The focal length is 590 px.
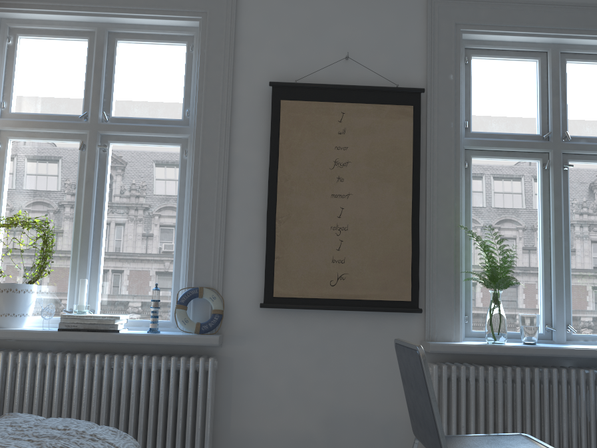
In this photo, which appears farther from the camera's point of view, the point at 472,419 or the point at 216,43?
the point at 216,43

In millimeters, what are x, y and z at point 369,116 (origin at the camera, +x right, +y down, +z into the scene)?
(356, -544, 2989)

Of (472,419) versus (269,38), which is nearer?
(472,419)

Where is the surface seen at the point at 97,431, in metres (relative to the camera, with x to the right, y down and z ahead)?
(-0.49, 0.51, 1.44)

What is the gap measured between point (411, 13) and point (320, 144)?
0.87 meters

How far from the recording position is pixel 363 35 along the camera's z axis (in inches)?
122

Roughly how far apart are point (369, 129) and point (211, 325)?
1238 mm

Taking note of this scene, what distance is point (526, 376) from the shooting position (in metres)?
2.74

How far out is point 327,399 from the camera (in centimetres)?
284

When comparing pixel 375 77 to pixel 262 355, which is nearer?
pixel 262 355

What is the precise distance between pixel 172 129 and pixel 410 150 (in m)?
1.23

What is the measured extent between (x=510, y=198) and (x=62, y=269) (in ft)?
7.72

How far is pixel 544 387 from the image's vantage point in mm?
2736

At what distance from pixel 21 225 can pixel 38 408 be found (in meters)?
0.87

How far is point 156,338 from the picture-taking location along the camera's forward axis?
2668mm

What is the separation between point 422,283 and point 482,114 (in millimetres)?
998

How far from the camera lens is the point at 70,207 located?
3.05 meters

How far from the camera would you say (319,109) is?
2980mm

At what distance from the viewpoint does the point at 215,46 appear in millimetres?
3036

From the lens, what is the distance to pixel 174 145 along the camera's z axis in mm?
3088

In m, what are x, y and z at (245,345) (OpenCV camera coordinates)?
(-0.26, 0.59, 2.86)
